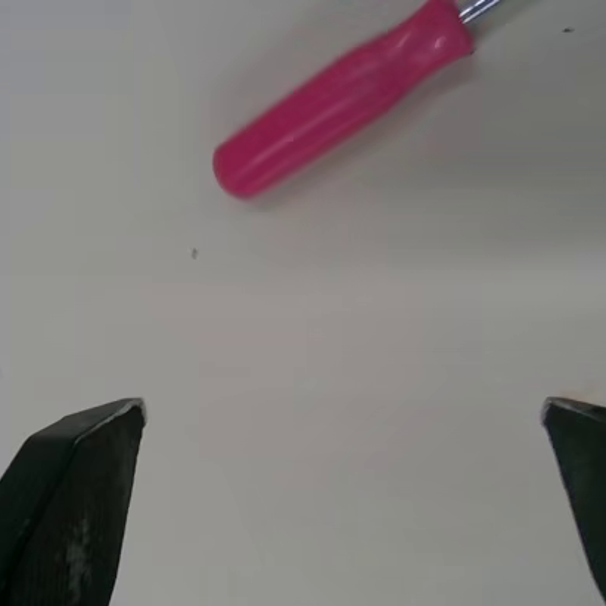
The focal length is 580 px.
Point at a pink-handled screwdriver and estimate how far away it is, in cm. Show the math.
Pixel: (338, 96)
Endpoints: (336, 59), (377, 117)
Span in the image = √((377 − 336)² + (117 − 59)²) = 71 px
Actual span ≈ 2.0 cm
Depth = focal length × actual span ÷ span in the image = 580 × 2.0 ÷ 71 = 16.3 cm
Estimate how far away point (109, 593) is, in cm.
8.3
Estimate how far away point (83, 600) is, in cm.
7.2
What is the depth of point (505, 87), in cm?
17.2
